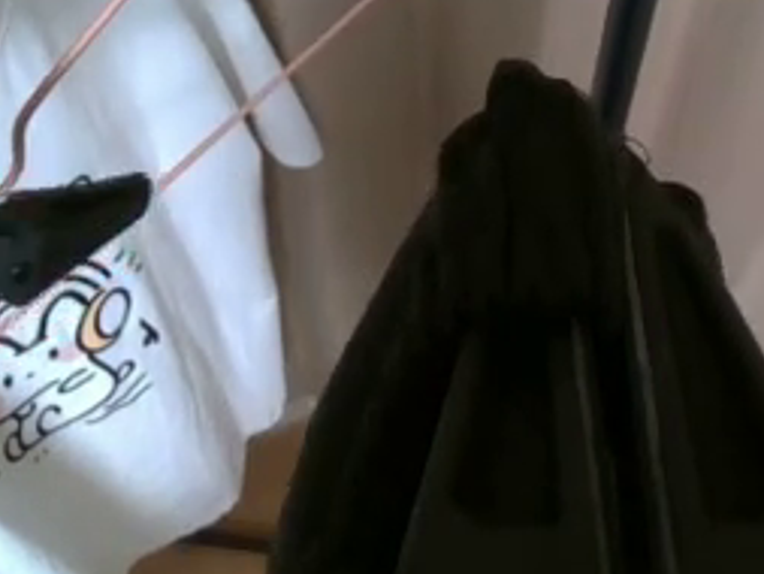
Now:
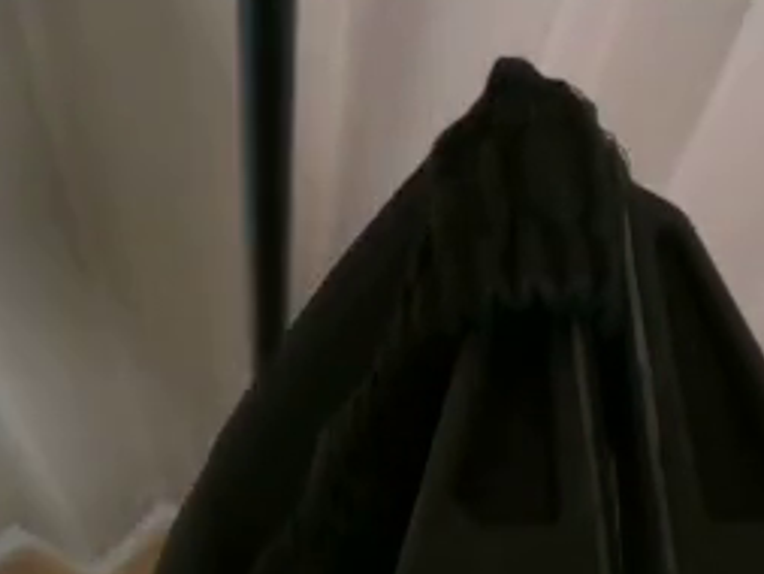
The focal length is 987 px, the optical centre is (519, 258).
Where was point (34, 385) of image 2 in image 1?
[367, 281]
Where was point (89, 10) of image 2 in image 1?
out of view
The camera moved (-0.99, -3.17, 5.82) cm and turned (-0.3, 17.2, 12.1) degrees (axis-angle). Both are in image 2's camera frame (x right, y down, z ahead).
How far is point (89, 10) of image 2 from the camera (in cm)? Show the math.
In image 1: out of view, so can't triangulate
Estimated depth ≈ 60.2 cm
